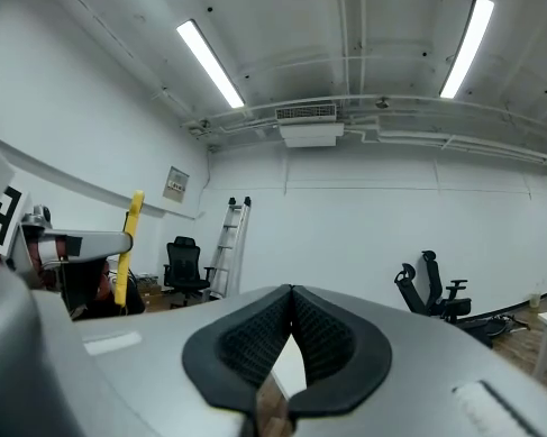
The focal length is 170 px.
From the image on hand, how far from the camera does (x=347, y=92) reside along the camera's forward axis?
2.706m

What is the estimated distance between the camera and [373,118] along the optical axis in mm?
2902

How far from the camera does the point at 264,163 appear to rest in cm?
464.4

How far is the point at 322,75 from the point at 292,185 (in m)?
2.565

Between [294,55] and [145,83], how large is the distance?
11.166 ft

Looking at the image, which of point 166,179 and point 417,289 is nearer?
point 417,289

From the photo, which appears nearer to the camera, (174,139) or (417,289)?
(417,289)

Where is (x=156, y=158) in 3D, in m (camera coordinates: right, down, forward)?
(-2.826, -1.380, 3.640)

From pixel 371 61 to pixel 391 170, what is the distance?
2415mm

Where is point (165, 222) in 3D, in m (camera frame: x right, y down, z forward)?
(-2.791, 0.143, 4.162)

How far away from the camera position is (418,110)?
2.596 m

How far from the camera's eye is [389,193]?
10.870 feet

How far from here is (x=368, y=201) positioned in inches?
135.48

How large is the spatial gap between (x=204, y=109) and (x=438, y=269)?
647.9 centimetres

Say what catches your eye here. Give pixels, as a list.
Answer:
- knife (133, 230)

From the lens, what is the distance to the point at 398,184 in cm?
327.9

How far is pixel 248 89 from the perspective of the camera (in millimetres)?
3374

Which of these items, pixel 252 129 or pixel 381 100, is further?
pixel 252 129
